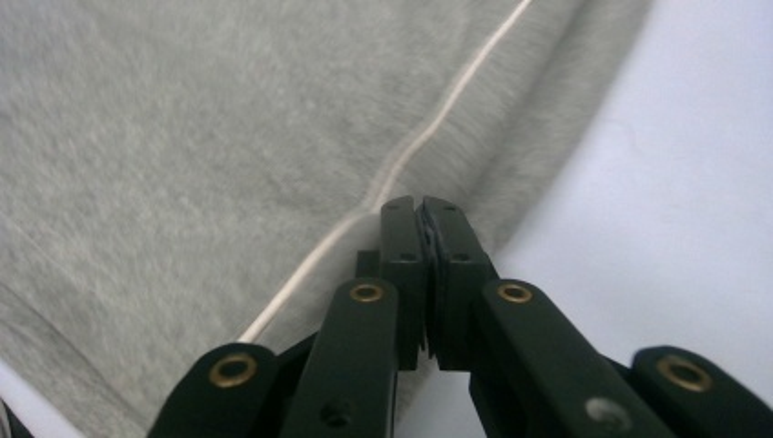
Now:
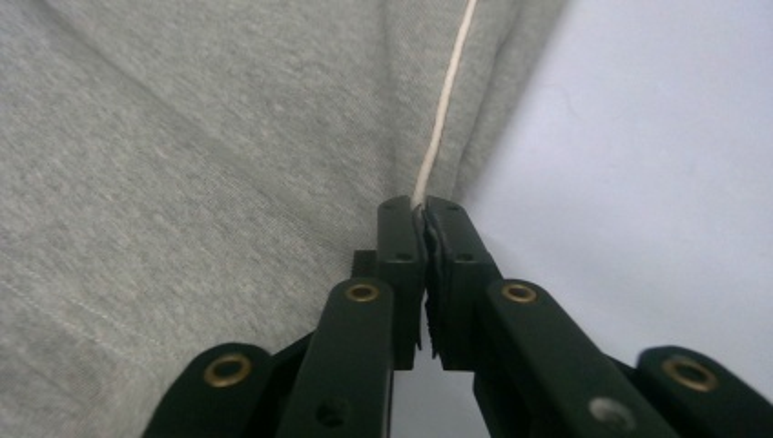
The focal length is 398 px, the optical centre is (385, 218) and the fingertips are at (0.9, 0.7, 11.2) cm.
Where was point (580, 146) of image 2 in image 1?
[643, 184]
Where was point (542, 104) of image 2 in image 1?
[606, 139]
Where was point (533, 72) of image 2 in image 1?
[600, 106]
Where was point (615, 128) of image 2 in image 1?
[680, 168]
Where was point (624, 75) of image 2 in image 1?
[692, 116]
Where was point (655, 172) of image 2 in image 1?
[719, 215]
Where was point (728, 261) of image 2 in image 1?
out of view
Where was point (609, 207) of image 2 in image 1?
[670, 247]
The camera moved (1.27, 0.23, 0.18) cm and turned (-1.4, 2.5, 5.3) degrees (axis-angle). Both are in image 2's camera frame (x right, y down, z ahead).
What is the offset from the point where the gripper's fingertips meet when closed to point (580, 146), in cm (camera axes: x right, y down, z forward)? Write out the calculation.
Match in image 1: (643, 184)
Lens distortion: small
Corrected for the turn = (643, 184) rotated by (1.4, -2.5, -5.3) degrees = (615, 153)
Parallax in x = 615 − 580 = 35 px
Pixels from centre = 615 − 385 = 230 px
Depth = (focal length × move right − pixels from centre × move ahead) / parallax = (398 × 1.27 − 230 × 0.18) / 35 = (505.46 − 41.4) / 35 = 464.06 / 35 = 13.3 cm
Right of the camera = (x − centre x) × depth / focal length = (580 − 385) × 13.3 / 398 = 6.5 cm
Down from the camera = (y − centre y) × depth / focal length = (146 − 218) × 13.3 / 398 = -2.4 cm
Offset = (right, down, depth) − fingertips = (6.5, -2.4, 13.3) − (0.9, 0.7, 11.2) = (5.6, -3.1, 2.1) cm
Between the fingers? no
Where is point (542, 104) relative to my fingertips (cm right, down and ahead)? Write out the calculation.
Match in image 1: (606, 139)
Lens distortion: small
Corrected for the turn = (606, 139) rotated by (1.4, -2.5, -5.3) degrees = (577, 112)
Parallax in x = 577 − 542 = 35 px
Pixels from centre = 577 − 385 = 192 px
Depth = (focal length × move right − pixels from centre × move ahead) / parallax = (398 × 1.27 − 192 × 0.18) / 35 = (505.46 − 34.56) / 35 = 470.9 / 35 = 13.5 cm
Right of the camera = (x − centre x) × depth / focal length = (542 − 385) × 13.5 / 398 = 5.3 cm
Down from the camera = (y − centre y) × depth / focal length = (104 − 218) × 13.5 / 398 = -3.9 cm
Offset = (right, down, depth) − fingertips = (5.3, -3.9, 13.5) − (0.9, 0.7, 11.2) = (4.4, -4.6, 2.3) cm
Between the fingers? no
